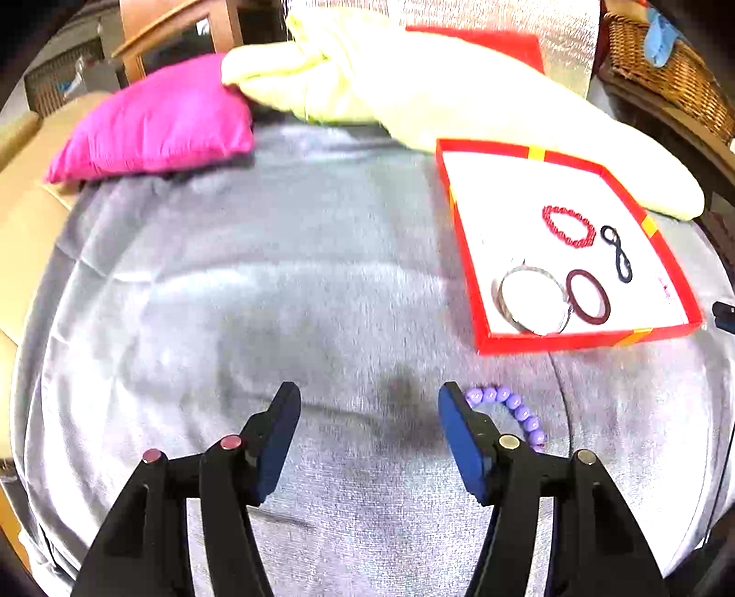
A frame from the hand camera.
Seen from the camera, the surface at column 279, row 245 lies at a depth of 236 mm.
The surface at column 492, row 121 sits 264 mm from the camera.
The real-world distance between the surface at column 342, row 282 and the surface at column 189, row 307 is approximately 136 mm.
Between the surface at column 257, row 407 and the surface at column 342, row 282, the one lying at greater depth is the surface at column 342, row 282.
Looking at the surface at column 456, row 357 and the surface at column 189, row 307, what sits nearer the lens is the surface at column 456, row 357.
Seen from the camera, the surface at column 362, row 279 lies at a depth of 207 mm.
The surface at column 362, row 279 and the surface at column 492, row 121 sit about 274 mm from each other.
